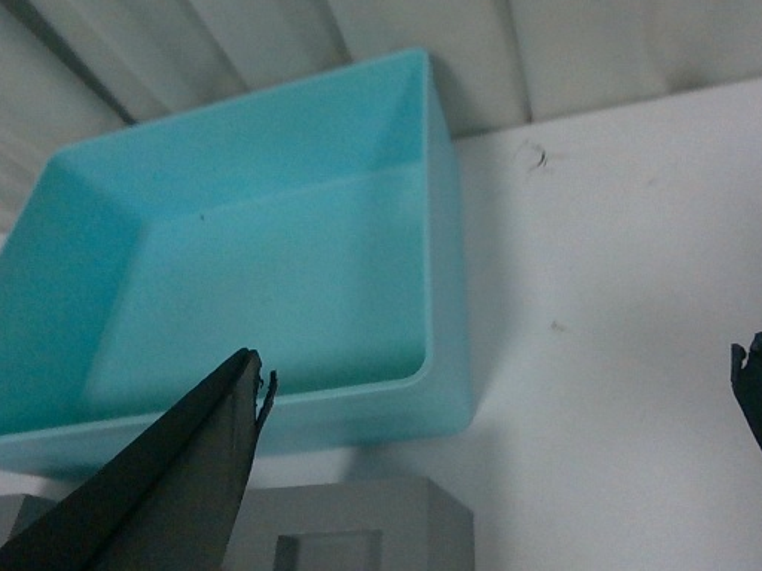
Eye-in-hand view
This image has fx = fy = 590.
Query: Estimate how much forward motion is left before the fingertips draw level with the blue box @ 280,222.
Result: about 34.6 cm
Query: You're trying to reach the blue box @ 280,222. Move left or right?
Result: left
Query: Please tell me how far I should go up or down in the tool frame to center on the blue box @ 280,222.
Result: down: 17.5 cm
